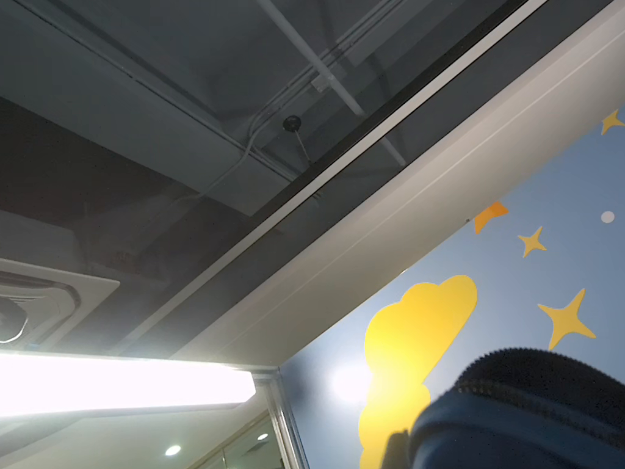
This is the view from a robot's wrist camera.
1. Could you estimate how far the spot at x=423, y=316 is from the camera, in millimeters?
about 796 mm
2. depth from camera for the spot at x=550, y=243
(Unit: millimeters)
about 683 mm
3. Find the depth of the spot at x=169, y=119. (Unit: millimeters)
about 2243 mm
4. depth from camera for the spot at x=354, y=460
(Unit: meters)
about 0.801 m
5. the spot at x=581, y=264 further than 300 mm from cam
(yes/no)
yes
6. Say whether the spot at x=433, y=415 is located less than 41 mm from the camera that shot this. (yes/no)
no
